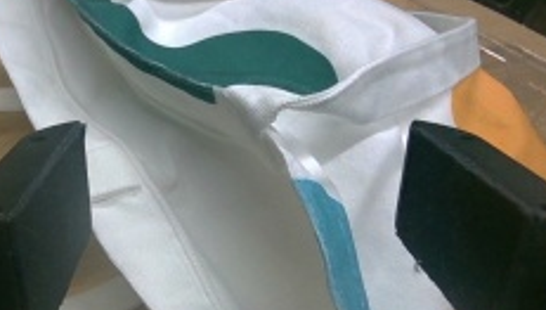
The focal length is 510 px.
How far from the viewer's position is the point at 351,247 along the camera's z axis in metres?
0.161

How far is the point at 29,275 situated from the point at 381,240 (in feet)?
0.509

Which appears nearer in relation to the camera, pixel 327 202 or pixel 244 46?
pixel 327 202

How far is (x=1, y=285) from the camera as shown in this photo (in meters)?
0.069

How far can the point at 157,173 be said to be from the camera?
0.659 ft

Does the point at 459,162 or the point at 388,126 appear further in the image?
the point at 388,126

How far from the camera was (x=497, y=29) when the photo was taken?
0.711m

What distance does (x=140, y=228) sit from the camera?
18.0 centimetres

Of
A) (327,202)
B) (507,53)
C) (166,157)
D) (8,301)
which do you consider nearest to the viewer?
(8,301)

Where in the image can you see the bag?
[242,162]

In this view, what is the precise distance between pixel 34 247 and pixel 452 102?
0.739 ft

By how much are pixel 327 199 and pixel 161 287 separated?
6.1 cm

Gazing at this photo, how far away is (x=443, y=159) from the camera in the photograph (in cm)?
9.8

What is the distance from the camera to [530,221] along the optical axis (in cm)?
7.7

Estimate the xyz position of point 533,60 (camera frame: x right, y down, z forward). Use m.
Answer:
(0.315, -0.115, 0.671)

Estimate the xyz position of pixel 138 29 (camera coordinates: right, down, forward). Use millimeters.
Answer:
(-72, -67, 270)

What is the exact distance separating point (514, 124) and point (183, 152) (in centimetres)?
16.4

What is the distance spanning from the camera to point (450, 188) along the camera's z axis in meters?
0.096
